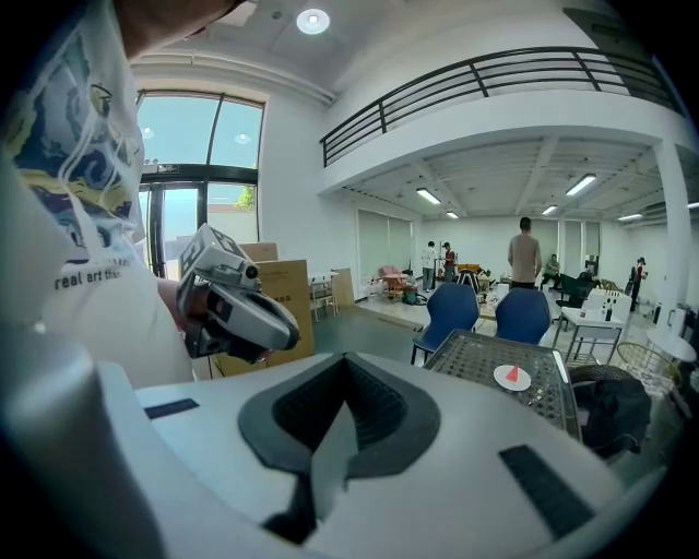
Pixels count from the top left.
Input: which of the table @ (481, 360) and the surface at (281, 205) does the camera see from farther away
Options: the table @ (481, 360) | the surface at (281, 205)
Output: the surface at (281, 205)
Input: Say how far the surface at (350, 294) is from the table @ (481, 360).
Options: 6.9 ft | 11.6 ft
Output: 11.6 ft
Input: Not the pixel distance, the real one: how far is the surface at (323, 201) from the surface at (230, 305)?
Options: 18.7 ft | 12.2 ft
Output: 12.2 ft
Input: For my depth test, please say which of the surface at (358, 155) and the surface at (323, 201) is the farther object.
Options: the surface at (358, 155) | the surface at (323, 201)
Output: the surface at (323, 201)
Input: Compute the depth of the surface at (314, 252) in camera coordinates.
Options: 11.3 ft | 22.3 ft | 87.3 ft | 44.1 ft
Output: 11.3 ft
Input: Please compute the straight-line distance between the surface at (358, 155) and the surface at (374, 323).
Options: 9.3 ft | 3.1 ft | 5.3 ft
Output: 9.3 ft
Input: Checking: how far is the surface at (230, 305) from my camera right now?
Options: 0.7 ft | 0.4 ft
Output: 0.4 ft
